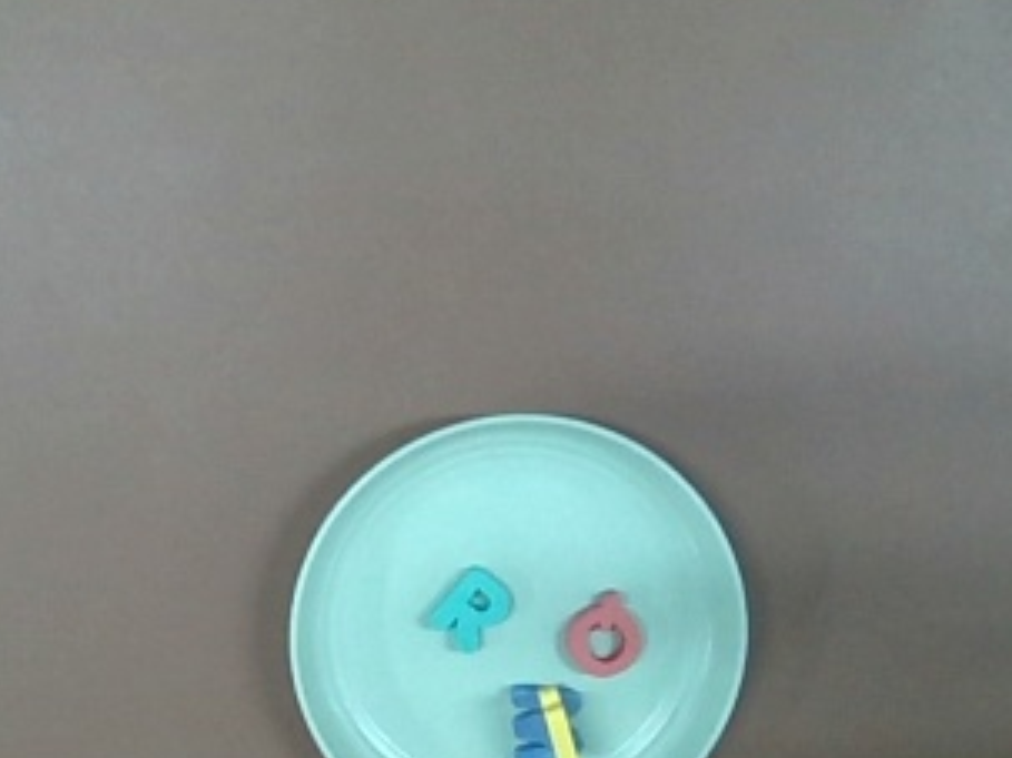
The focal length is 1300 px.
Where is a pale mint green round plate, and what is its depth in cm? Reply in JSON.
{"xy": [552, 502], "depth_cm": 57.4}
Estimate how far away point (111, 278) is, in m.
0.56
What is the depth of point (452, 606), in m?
0.58
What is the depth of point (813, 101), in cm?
54.8
